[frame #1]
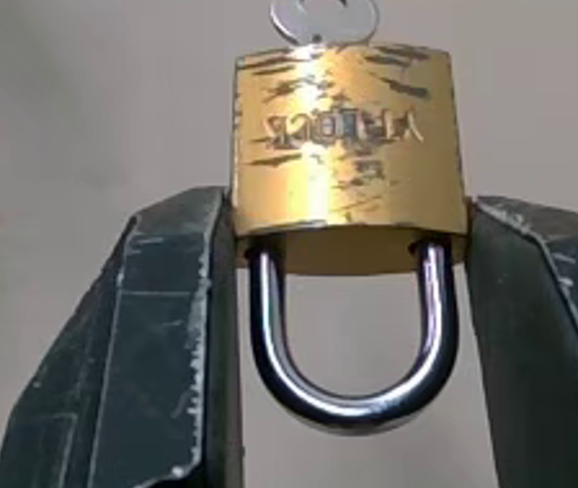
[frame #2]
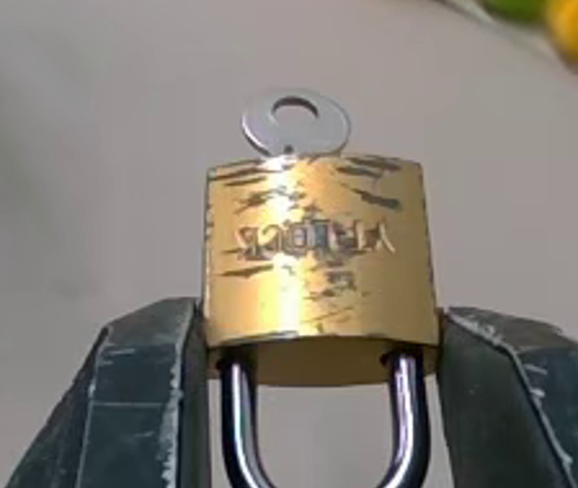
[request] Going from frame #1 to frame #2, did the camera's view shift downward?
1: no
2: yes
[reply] 1: no
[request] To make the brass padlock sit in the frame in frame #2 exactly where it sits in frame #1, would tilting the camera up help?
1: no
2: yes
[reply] 1: no
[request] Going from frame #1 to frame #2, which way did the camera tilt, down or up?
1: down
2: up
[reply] 2: up
